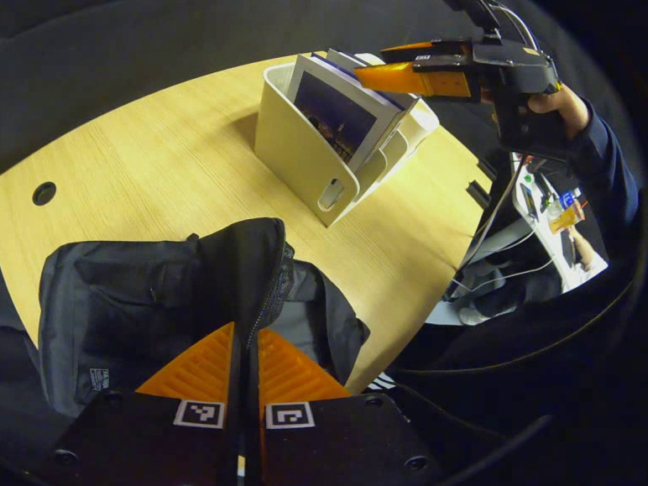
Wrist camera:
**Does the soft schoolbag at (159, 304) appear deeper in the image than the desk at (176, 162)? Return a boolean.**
False

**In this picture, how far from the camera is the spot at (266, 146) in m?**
0.44 m

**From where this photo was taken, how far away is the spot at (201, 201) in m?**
0.41 m

